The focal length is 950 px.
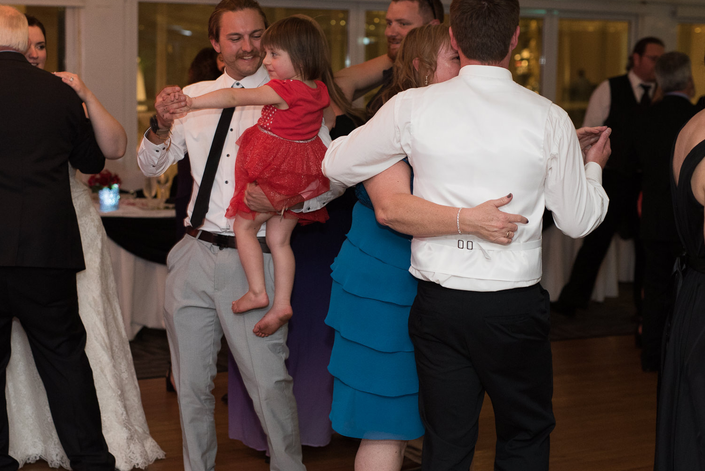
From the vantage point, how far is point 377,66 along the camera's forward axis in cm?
357

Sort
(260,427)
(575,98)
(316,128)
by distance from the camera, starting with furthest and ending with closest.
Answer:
(575,98) > (260,427) > (316,128)

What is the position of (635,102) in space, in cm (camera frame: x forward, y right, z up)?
(688, 204, 96)

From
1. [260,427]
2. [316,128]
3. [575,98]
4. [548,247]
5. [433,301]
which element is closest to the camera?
[433,301]

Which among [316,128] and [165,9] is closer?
[316,128]

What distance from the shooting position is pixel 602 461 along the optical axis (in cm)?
379

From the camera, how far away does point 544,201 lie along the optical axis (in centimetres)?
229

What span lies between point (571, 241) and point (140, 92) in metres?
3.73

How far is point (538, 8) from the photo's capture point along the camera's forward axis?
8.88 m

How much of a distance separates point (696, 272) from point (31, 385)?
8.04ft

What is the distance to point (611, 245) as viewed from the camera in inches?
288

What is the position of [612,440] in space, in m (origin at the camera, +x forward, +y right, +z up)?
(4.06, 1.12, -0.88)

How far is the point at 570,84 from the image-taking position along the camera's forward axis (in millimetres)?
9514

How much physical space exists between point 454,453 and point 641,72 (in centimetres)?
513

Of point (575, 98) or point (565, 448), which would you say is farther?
point (575, 98)

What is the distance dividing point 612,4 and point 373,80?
249 inches

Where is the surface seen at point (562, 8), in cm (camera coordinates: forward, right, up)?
(894, 197, 213)

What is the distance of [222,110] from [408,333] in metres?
0.97

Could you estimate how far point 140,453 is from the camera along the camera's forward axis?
11.8 ft

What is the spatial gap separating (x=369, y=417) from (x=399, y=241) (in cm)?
49

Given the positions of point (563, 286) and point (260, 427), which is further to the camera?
point (563, 286)

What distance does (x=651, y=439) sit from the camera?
161 inches

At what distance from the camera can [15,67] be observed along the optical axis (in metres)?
3.09
